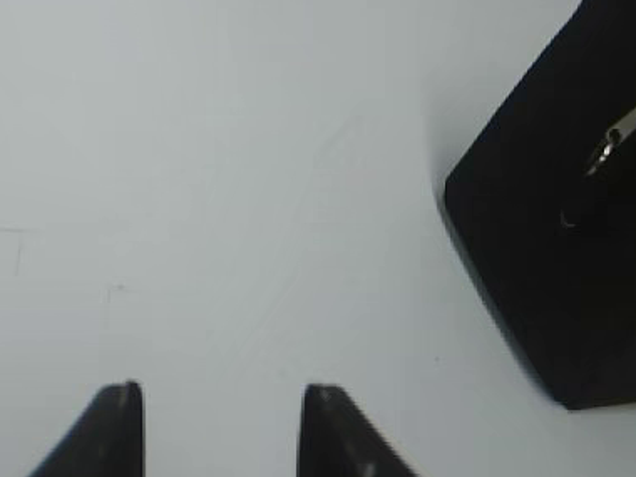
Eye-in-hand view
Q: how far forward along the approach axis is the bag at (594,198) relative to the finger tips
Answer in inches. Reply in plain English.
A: The axial distance from the jaws to the bag at (594,198) is 10.3in.
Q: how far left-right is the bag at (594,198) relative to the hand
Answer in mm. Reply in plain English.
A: To line the gripper up with the bag at (594,198), it needs to move 173mm right.
